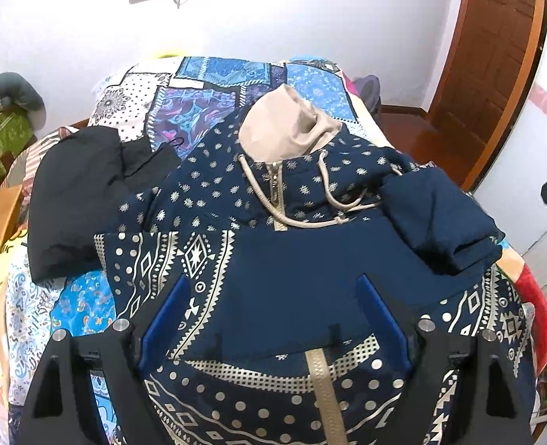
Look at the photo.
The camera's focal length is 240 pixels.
which one closer to camera, the spot at column 162, row 382 or the spot at column 294, row 114? spot at column 162, row 382
which one closer to camera, the spot at column 104, row 216 or the spot at column 178, row 411? spot at column 178, row 411
which one closer to camera, the spot at column 159, row 118 or the spot at column 451, row 244? spot at column 451, row 244
